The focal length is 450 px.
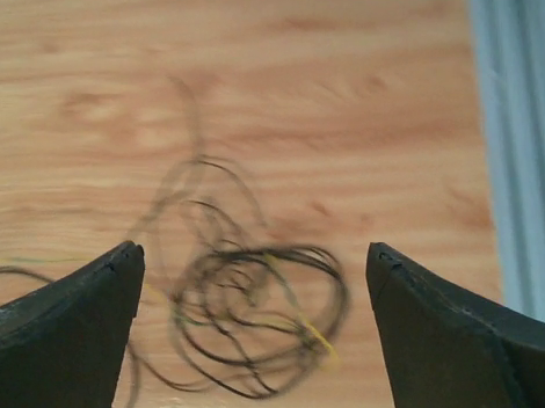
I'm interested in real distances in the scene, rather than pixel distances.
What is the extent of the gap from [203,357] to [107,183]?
17.8cm

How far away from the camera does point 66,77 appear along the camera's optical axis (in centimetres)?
43.1

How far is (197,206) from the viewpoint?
39.9 centimetres

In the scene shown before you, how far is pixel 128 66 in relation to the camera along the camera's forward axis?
0.43 metres

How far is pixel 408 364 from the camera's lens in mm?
114

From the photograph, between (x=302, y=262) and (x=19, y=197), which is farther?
(x=19, y=197)

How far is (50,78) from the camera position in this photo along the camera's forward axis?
432mm

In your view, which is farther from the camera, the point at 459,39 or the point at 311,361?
the point at 459,39

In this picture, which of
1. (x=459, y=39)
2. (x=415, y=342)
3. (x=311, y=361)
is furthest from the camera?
(x=459, y=39)

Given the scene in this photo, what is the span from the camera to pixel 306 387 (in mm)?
368

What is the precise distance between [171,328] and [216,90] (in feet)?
0.71

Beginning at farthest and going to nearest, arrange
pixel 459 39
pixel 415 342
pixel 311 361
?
pixel 459 39
pixel 311 361
pixel 415 342

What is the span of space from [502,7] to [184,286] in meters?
0.38

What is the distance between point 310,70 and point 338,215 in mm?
134

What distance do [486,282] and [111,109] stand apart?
0.36m

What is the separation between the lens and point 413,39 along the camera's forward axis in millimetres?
403

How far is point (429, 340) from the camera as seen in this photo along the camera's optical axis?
101mm

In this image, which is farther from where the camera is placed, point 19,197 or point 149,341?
point 19,197

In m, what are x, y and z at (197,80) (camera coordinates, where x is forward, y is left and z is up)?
(0.417, 0.070, 0.116)

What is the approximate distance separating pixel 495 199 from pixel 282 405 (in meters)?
0.24

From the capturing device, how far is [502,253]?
1.214 feet

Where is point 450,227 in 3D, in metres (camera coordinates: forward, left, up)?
(0.376, -0.146, -0.019)

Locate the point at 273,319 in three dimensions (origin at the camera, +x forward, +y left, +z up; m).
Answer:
(0.378, 0.000, -0.096)
